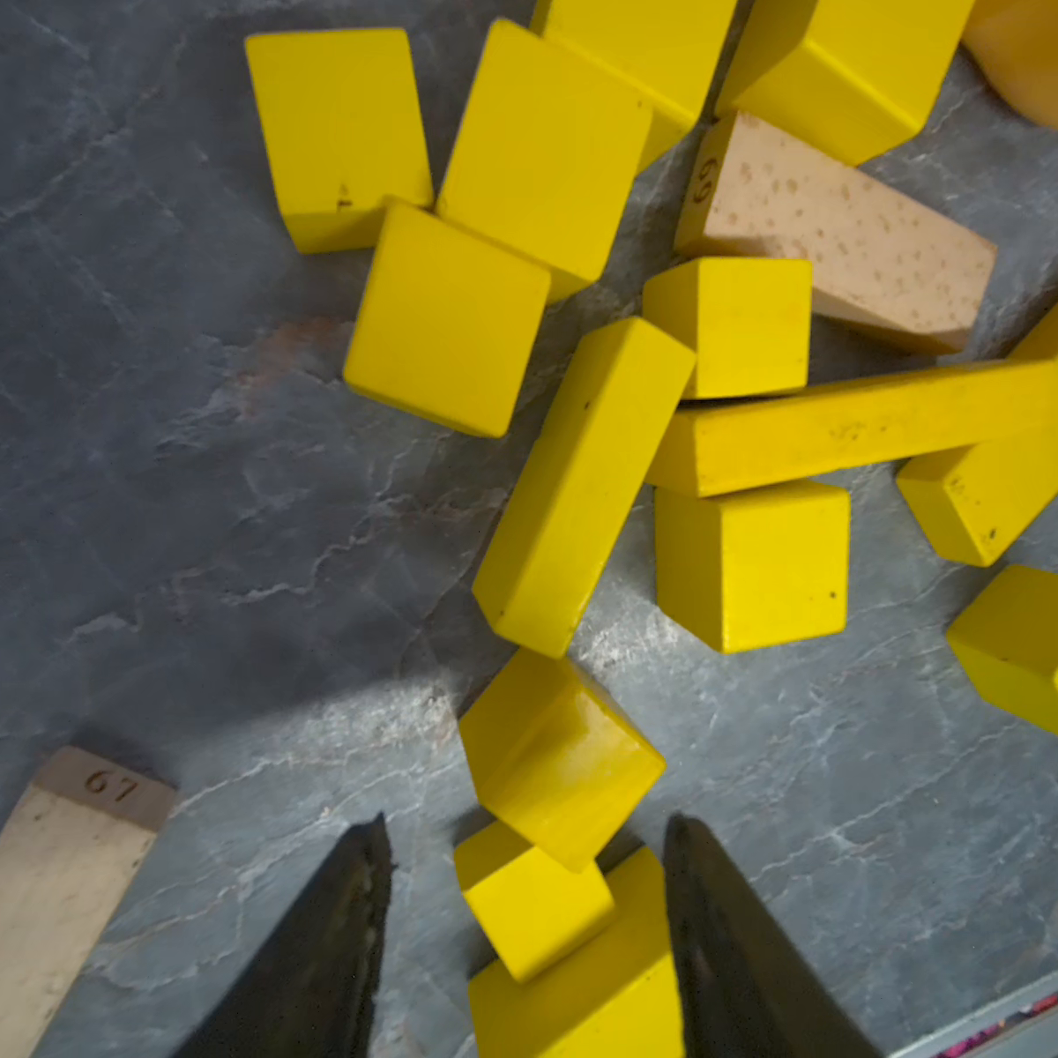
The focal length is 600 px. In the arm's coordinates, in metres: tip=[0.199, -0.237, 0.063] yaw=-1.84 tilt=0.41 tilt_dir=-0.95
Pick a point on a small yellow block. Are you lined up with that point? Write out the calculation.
Small yellow block: at (567, 765)
Spot straight below the gripper: (480, 772)
Gap right in the picture ≈ 0.016 m
Gap up in the picture ≈ 0.001 m
Picture right, in the arm's axes = (cos(yaw), sin(yaw)) = (cos(-1.84), sin(-1.84)) = (-0.266, -0.964)
Picture up, in the arm's axes = (-sin(yaw), cos(yaw)) = (0.964, -0.266)
Move = gap right × picture right + gap up × picture up = 0.016 × (-0.266, -0.964) + 0.001 × (0.964, -0.266) = (-0.003, -0.016) m
Goal = tip + move = (0.199, -0.237) + (-0.003, -0.016) = (0.196, -0.253) m
Length of the move = √((-0.003)² + (-0.016)²) = 0.016 m
Lined up (within 0.02 m)? 0.016 < 0.02, so yes
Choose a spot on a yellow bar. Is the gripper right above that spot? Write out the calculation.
Yellow bar: at (896, 416)
Spot straight below the gripper: (480, 772)
Gap right in the picture ≈ 0.086 m
Gap up in the picture ≈ 0.065 m
Picture right, in the arm's axes = (cos(yaw), sin(yaw)) = (cos(-1.84), sin(-1.84)) = (-0.266, -0.964)
Picture up, in the arm's axes = (-sin(yaw), cos(yaw)) = (0.964, -0.266)
Move = gap right × picture right + gap up × picture up = 0.086 × (-0.266, -0.964) + 0.065 × (0.964, -0.266) = (0.040, -0.100) m
Goal = tip + move = (0.199, -0.237) + (0.040, -0.100) = (0.239, -0.337) m
Length of the move = √(0.040² + (-0.100)²) = 0.108 m
Lined up (within 0.02 m)? 0.108 ≥ 0.02, so no
